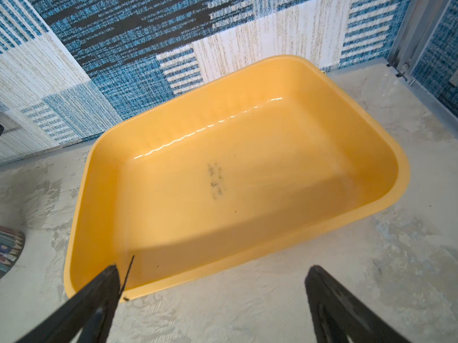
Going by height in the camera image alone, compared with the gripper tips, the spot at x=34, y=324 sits lower.
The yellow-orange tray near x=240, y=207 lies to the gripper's right.
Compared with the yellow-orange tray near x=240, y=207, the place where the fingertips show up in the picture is lower.
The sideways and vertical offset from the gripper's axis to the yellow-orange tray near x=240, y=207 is 3 centimetres to the right and 7 centimetres down.
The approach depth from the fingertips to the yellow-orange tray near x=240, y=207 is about 15 centimetres.
